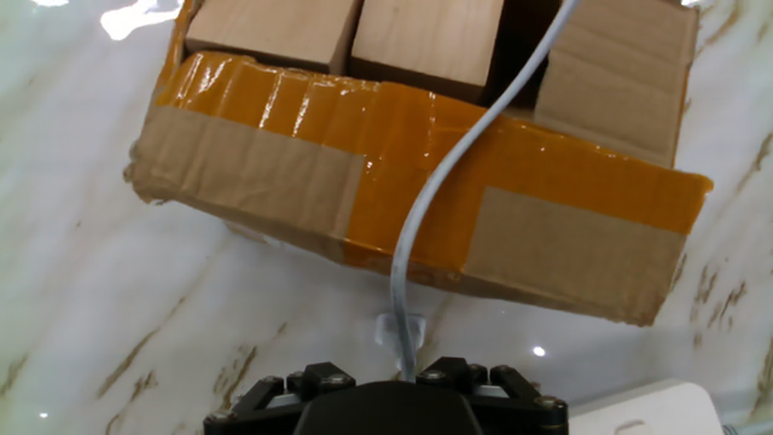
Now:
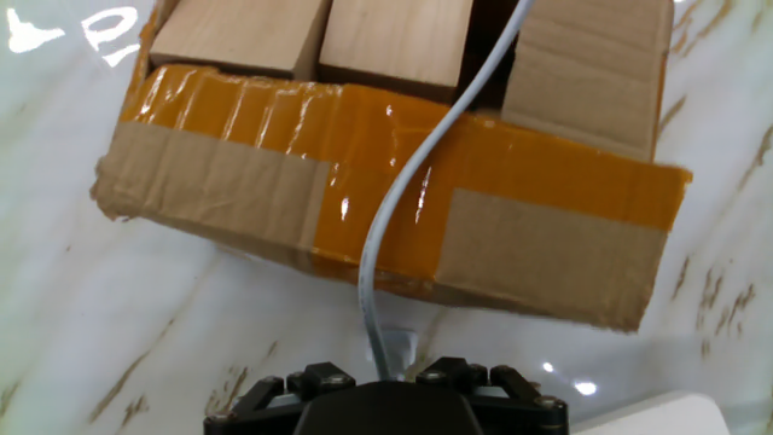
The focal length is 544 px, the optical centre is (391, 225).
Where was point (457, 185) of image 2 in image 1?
[489, 183]
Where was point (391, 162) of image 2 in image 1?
[425, 158]
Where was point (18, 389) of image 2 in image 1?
[26, 363]
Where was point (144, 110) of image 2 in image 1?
[180, 95]
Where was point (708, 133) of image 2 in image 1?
[708, 135]
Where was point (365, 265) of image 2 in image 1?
[399, 256]
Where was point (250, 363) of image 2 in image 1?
[259, 342]
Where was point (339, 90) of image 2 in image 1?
[377, 86]
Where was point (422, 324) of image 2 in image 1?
[429, 309]
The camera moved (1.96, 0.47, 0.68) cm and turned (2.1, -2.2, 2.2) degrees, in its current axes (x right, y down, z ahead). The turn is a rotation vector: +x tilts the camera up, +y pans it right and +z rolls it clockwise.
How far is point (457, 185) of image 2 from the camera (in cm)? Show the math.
Same point in image 1: (489, 183)
Lens distortion: small
With the camera's turn undone = (489, 183) rotated by (-2.1, 2.2, -2.2) degrees = (509, 199)
Shift in x = 509 - 457 = 52 px
Pixels from centre = 509 - 391 = 118 px
Depth = (focal length · move right - pixels from centre · move ahead) / shift = (544 · 1.96 - 118 · 0.68) / 52 = (1066.24 - 80.24) / 52 = 986 / 52 = 19.0 cm
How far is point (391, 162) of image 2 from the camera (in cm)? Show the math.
Same point in image 1: (425, 158)
Lens distortion: small
With the camera's turn undone = (425, 158) rotated by (-2.1, 2.2, -2.2) degrees = (444, 176)
Shift in x = 444 - 391 = 53 px
Pixels from centre = 444 - 391 = 53 px
Depth = (focal length · move right - pixels from centre · move ahead) / shift = (544 · 1.96 - 53 · 0.68) / 53 = (1066.24 - 36.04) / 53 = 1030.2 / 53 = 19.4 cm
